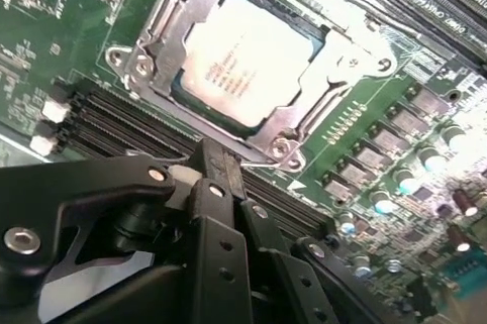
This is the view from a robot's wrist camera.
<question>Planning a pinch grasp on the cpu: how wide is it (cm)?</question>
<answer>4.9 cm.</answer>
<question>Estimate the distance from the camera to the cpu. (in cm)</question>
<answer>15.8 cm.</answer>
